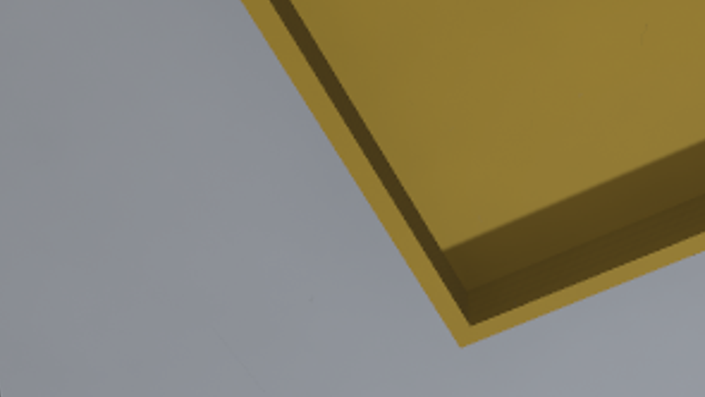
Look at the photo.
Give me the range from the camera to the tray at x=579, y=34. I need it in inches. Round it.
The tray at x=579, y=34 sits about 13 in away.

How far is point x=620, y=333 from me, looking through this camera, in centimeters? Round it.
Roughly 38 cm from the viewpoint.

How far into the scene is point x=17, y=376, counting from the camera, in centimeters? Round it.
It's about 39 cm away.

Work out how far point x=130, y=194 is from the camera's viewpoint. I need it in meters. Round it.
I'd estimate 0.35 m.

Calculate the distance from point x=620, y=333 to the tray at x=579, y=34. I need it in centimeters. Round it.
Estimated: 11 cm.

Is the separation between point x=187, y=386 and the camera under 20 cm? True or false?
False.

